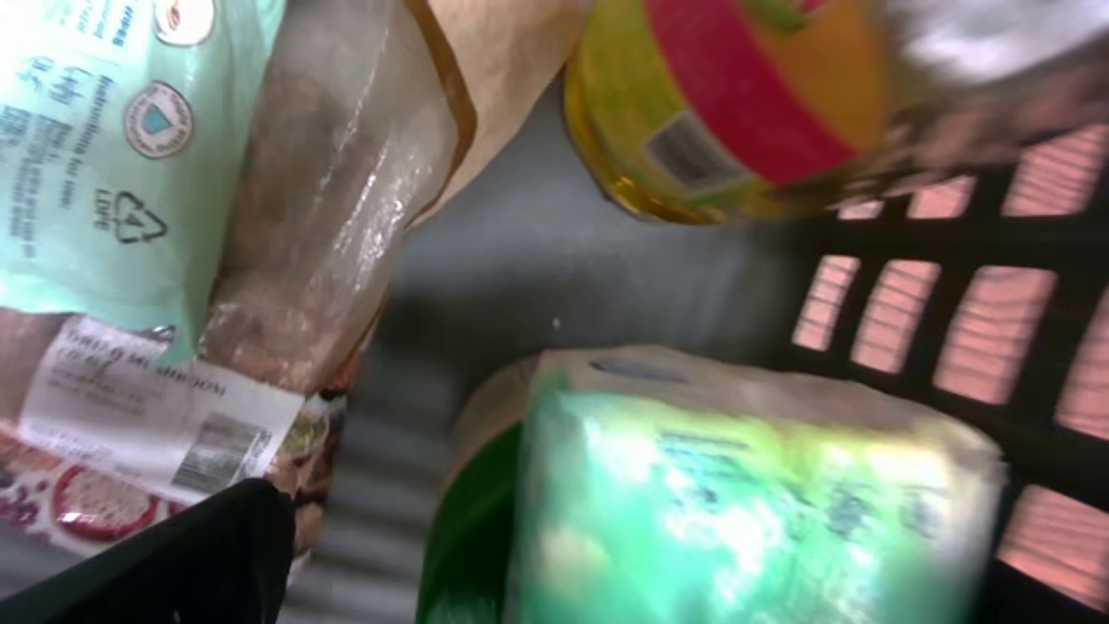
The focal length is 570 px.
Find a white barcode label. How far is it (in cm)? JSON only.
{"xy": [687, 153], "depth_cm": 10.3}
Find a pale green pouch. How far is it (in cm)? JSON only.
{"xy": [129, 71], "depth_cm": 9.1}
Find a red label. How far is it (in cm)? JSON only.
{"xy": [771, 132], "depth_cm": 7.7}
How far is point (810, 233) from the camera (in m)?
0.16
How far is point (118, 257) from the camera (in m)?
0.10
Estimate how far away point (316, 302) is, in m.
0.13
